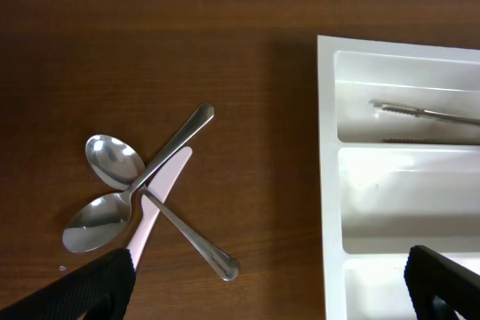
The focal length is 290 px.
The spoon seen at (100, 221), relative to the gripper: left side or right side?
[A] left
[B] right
A

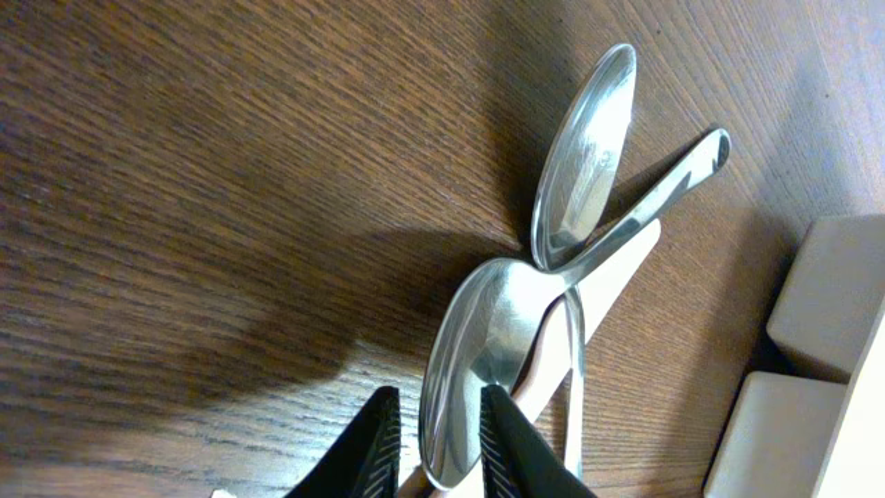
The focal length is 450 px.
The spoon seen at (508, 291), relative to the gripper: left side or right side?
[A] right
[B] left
A

